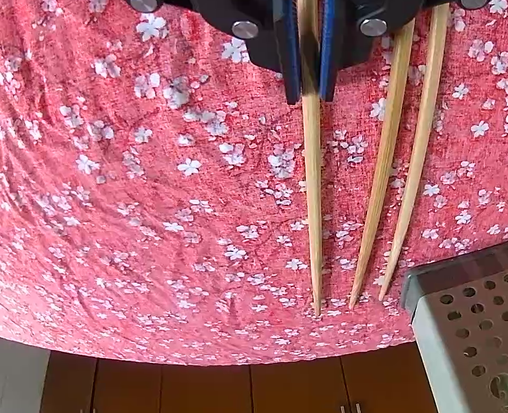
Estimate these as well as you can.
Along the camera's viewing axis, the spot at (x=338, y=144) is 14.8 centimeters out.
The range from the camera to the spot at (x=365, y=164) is 15.6 centimeters.
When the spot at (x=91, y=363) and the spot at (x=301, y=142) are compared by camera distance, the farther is the spot at (x=91, y=363).
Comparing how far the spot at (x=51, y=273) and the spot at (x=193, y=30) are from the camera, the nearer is the spot at (x=193, y=30).
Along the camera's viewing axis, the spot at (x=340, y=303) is 24.5 centimeters out.
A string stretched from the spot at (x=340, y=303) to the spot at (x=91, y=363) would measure 171.3 centimeters.
